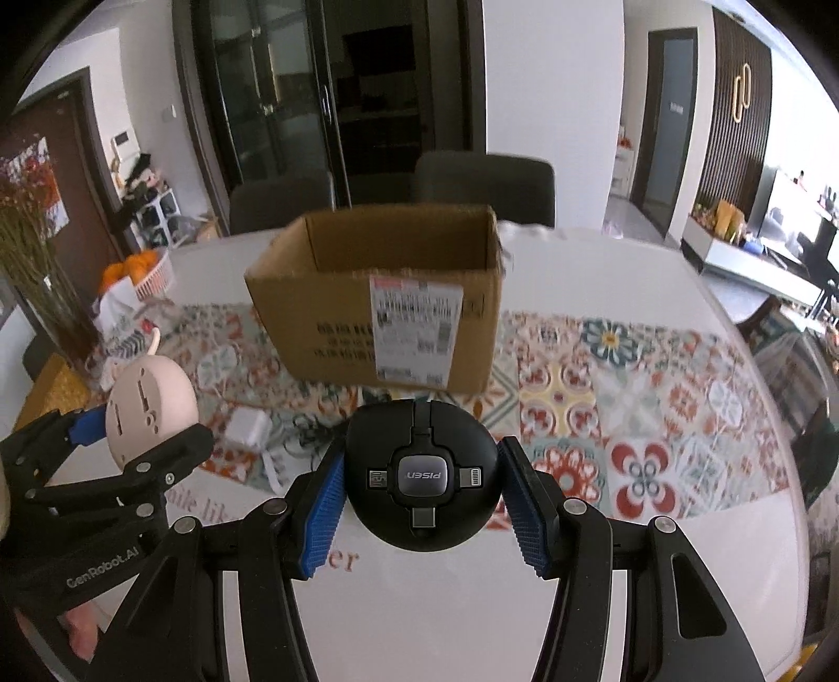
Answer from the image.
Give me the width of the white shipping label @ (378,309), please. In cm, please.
Approximately 7.3 cm.

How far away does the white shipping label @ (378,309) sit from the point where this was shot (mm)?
Its depth is about 263 mm.

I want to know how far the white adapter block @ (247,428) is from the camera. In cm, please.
That's 30.2 cm.

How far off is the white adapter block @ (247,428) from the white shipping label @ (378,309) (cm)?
Roughly 19.2 cm.

